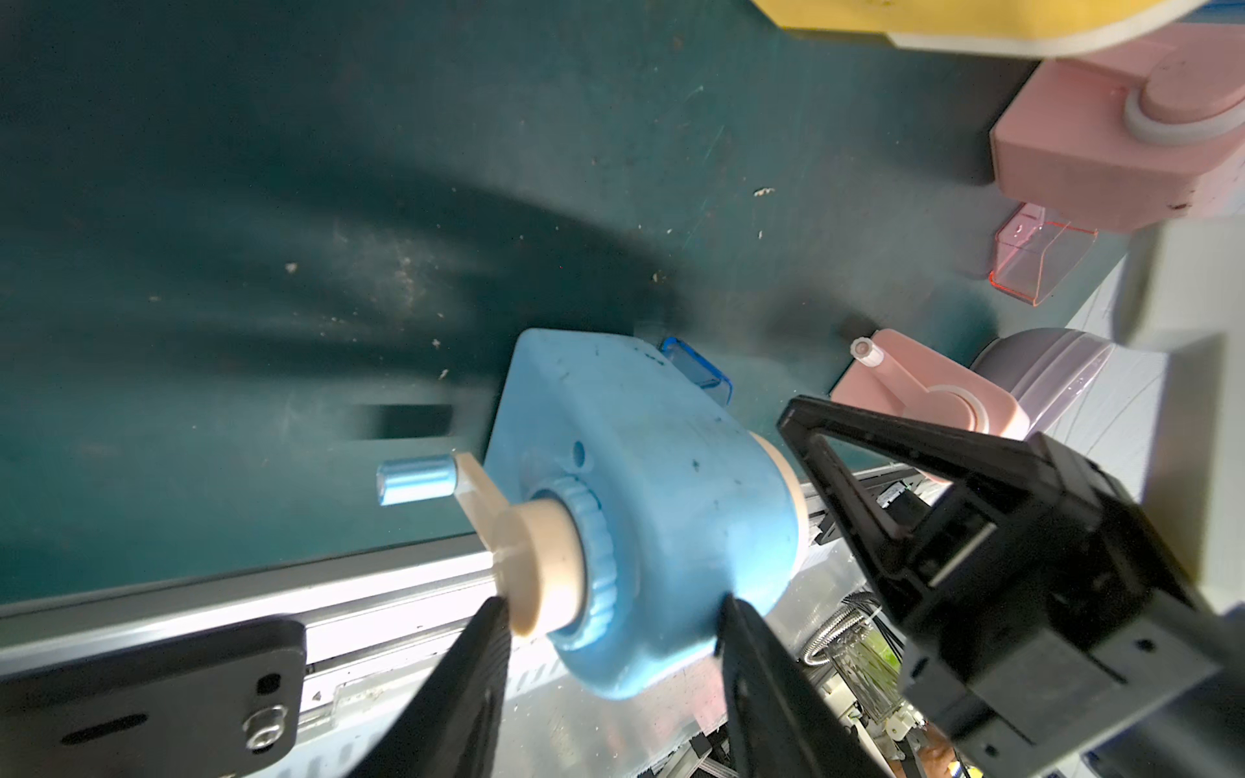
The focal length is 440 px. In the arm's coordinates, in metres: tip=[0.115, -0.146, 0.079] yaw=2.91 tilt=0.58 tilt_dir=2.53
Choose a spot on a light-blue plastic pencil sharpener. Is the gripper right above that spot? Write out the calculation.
Light-blue plastic pencil sharpener: pixel (640, 472)
Where the gripper would land: (617, 627)
Gap right in the image ≈ 0.011 m
Gap up in the image ≈ 0.032 m
Image right, in the arm's axes = (cos(yaw), sin(yaw)) = (cos(2.91), sin(2.91)) = (-0.973, 0.230)
Image up, in the arm's axes = (-sin(yaw), cos(yaw)) = (-0.230, -0.973)
Move = gap right × image right + gap up × image up = 0.011 × (-0.973, 0.230) + 0.032 × (-0.230, -0.973) = (-0.018, -0.029) m
New position = tip + move = (0.115, -0.146) + (-0.018, -0.029) = (0.097, -0.175) m
Length of the move = √((-0.018)² + (-0.029)²) = 0.034 m
Lined up (within 0.02 m)? 0.034 ≥ 0.02, so no
